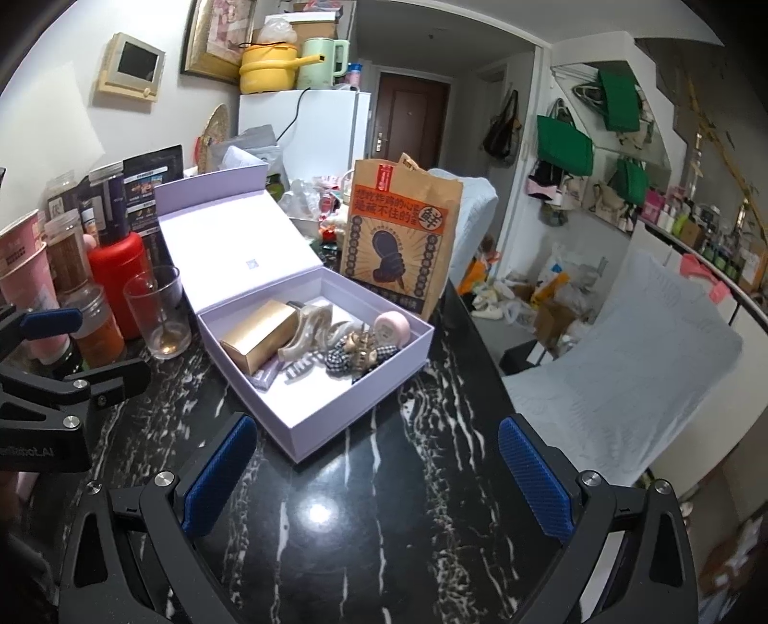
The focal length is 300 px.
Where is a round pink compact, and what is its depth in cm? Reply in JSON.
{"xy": [390, 326], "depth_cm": 38.7}
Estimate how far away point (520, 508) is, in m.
0.235
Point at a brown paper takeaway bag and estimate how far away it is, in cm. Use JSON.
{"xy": [403, 211], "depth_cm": 38.2}
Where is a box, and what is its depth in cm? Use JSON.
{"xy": [238, 254], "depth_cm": 40.8}
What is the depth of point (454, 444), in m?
0.299
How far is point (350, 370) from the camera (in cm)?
36.6
